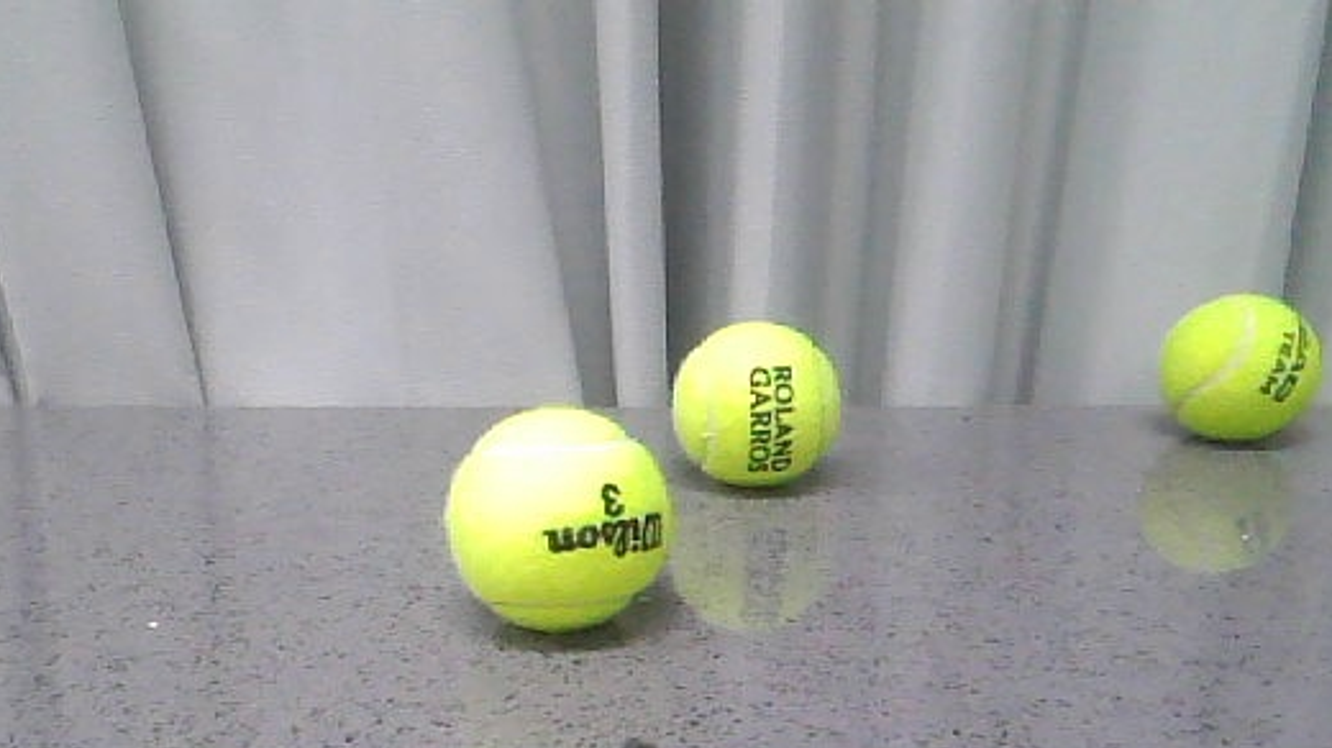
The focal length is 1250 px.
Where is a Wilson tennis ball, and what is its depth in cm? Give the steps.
Location: (557, 505)
Edge pixels: (479, 597), (635, 441)
Apparent span = √((635 - 479)² + (597 - 441)²) = 221 px
Physical span ≈ 6.5 cm
Distance from the camera = focal length · physical span / apparent span = 1250 · 6.5 / 221 = 36.8 cm
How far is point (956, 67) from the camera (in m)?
0.589
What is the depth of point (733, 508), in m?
0.502
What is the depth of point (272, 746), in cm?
32.8
